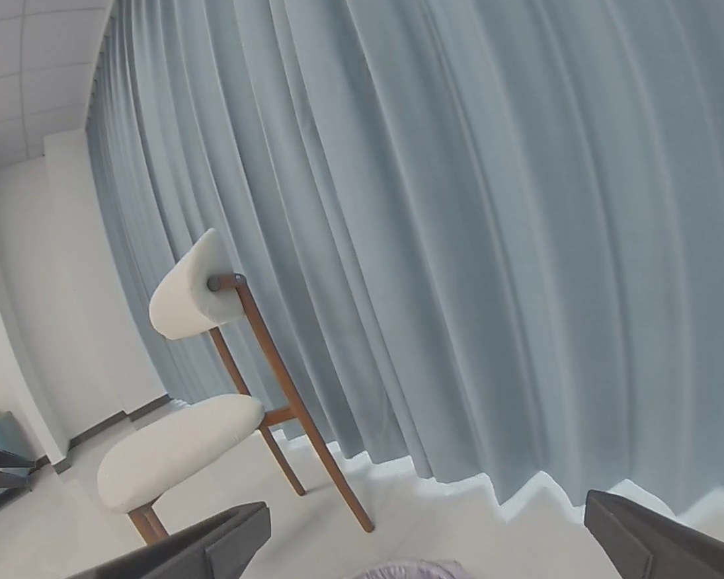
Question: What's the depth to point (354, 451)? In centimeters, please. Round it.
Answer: Approximately 105 centimeters.

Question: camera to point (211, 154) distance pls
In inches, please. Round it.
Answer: Around 45 inches.

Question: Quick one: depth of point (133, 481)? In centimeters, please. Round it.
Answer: Approximately 48 centimeters.

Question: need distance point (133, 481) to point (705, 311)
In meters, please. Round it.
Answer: It's about 0.96 meters.

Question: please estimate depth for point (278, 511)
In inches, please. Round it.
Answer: That's 38 inches.

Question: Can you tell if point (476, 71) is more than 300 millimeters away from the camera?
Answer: Yes.

